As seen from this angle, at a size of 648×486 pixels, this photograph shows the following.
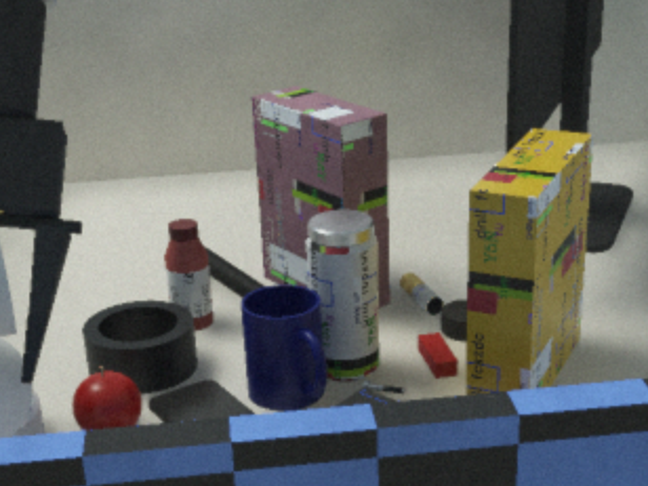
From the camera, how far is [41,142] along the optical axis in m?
0.625

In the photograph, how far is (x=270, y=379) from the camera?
1.043 meters

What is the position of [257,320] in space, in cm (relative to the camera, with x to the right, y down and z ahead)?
(-5.8, 6.8, 102.5)

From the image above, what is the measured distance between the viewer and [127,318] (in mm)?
1159

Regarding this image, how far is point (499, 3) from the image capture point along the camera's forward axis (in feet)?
5.362

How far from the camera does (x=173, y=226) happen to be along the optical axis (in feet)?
3.889

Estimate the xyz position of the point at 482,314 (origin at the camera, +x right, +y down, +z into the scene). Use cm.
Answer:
(13.5, 6.1, 99.2)

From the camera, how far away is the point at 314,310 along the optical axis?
3.392ft

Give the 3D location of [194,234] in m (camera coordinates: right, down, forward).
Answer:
(-0.130, -0.008, 1.185)

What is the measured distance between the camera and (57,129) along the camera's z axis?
0.627 m

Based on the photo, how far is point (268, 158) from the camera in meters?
1.257

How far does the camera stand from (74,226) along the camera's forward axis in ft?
2.074
